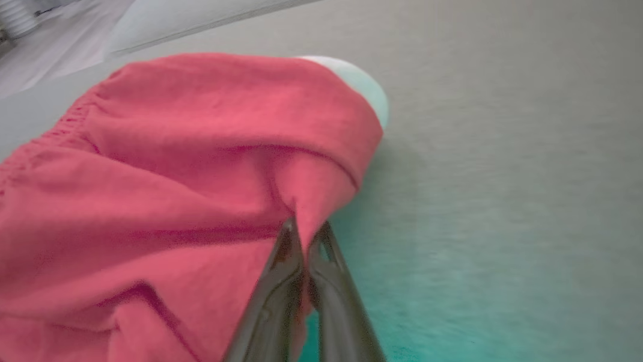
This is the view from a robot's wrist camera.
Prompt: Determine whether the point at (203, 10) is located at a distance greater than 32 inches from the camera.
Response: No

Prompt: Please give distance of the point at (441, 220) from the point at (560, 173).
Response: 2.3 inches

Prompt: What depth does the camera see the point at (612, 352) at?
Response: 3.4 inches

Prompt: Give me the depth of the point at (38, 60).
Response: 68.4 inches

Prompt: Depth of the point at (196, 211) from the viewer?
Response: 3.6 inches

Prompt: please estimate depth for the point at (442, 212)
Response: 4.9 inches

